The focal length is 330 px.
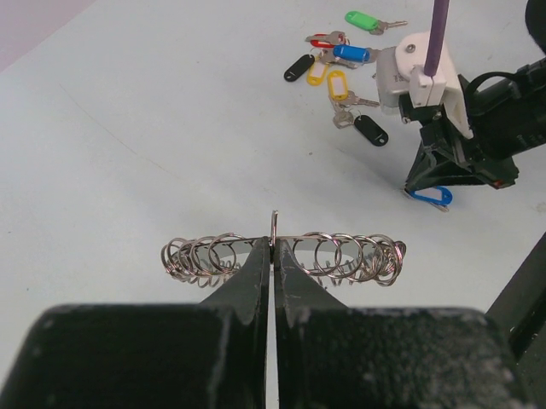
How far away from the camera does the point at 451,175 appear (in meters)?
0.310

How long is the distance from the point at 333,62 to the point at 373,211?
0.211m

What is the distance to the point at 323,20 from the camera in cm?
46.9

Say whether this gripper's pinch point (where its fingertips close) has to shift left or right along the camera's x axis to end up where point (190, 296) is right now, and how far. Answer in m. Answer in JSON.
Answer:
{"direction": "left", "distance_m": 0.089}

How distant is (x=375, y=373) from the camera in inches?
1.21

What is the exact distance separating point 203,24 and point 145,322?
0.544 m

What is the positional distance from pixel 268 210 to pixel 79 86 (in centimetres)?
33.7

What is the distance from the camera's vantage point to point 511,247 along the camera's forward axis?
1.119 feet

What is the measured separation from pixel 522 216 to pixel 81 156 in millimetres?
527

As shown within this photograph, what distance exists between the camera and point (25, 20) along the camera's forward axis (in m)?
0.477

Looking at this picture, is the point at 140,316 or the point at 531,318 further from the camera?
the point at 531,318

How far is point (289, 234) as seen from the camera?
36.8cm

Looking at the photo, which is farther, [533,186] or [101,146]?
[101,146]

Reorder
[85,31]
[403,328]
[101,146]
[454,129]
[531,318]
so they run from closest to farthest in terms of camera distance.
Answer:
[403,328] → [454,129] → [531,318] → [101,146] → [85,31]

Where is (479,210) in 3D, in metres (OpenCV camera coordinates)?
(0.220, 0.004, 0.357)

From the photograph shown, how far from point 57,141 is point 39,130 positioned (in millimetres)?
36

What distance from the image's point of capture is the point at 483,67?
416 mm

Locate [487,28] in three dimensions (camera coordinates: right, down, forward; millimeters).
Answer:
(280, -236, 436)

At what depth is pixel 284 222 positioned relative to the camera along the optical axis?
37.3cm

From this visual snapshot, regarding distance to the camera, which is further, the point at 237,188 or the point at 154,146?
the point at 154,146

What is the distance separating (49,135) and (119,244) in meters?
0.200

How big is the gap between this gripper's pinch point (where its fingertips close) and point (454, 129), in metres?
0.179

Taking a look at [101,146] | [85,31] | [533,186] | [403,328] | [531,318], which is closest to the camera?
[403,328]

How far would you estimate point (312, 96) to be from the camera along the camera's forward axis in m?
0.427

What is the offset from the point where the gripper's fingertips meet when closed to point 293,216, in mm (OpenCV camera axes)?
(22, -8, 225)

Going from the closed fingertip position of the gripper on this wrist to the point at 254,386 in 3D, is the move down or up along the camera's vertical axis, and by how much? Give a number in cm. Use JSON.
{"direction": "down", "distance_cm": 1.6}

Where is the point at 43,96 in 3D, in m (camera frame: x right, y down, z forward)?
(-0.332, -0.158, 0.471)
